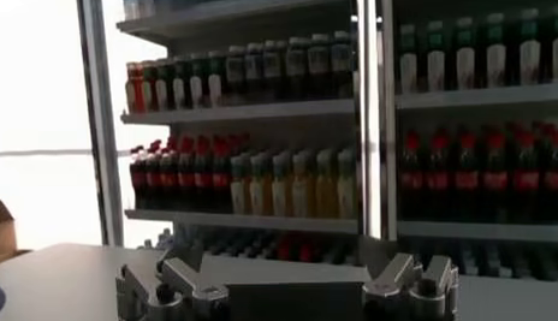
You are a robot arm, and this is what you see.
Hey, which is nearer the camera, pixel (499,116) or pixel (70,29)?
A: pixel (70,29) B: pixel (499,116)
B

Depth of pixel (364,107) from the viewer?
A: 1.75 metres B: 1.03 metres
B

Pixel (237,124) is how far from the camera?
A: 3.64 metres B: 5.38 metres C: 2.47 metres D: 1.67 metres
D

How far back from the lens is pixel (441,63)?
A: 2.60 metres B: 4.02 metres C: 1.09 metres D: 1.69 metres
C

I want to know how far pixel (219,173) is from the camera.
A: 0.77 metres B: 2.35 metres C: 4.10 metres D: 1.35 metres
D

